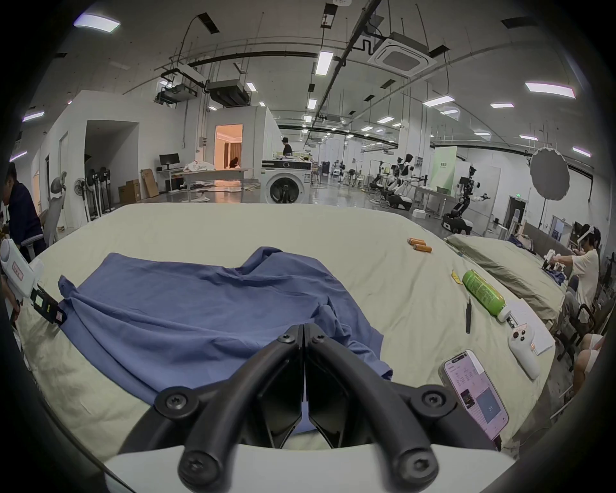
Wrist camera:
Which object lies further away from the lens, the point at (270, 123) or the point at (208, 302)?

point at (270, 123)

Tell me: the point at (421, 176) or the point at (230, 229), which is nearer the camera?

point at (230, 229)

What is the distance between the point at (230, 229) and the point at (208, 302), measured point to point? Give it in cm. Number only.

38

